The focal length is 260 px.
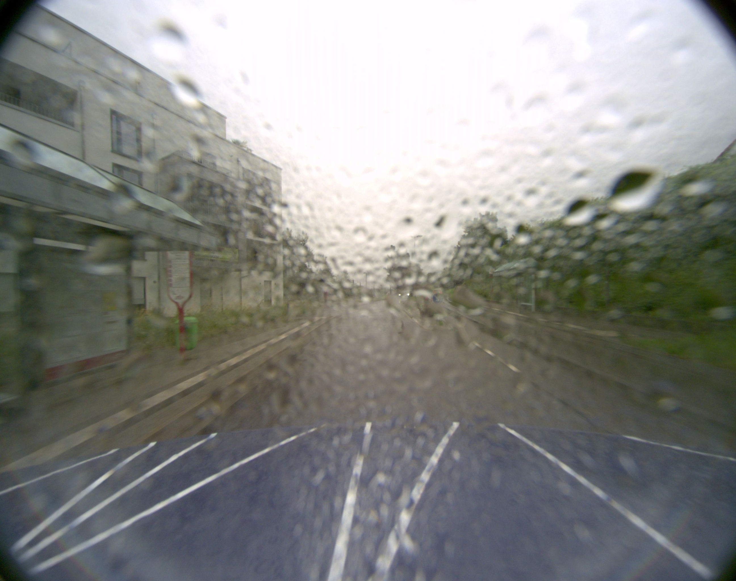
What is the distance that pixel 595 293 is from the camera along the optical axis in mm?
11810

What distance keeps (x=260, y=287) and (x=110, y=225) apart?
21.1 m

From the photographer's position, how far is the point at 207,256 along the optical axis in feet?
14.3

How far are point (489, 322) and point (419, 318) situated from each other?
326 centimetres

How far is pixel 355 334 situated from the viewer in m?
10.1

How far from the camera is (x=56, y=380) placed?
11.5ft

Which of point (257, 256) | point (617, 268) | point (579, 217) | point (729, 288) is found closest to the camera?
point (729, 288)

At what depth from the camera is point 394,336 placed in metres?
9.10

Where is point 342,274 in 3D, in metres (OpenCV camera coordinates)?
(-5.81, -4.20, 56.37)

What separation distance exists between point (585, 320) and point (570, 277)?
5.77 metres

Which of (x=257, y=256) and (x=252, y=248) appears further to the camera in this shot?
(x=252, y=248)

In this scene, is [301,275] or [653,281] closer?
[653,281]

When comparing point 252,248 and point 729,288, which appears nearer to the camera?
point 729,288

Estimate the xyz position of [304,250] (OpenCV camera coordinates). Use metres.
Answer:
(-9.56, -6.31, 37.85)

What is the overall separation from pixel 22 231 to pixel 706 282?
590 inches

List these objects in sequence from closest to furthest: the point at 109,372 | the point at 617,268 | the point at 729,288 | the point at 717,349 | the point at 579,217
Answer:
the point at 109,372 < the point at 717,349 < the point at 729,288 < the point at 617,268 < the point at 579,217

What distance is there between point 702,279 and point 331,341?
11913mm

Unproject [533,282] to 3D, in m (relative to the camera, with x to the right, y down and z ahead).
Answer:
(9.07, -0.60, 14.26)

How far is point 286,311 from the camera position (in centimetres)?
1631

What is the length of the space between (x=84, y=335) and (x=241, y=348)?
399 centimetres

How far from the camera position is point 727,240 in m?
8.11

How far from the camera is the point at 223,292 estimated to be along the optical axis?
19754 mm

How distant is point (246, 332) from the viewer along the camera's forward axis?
36.8ft
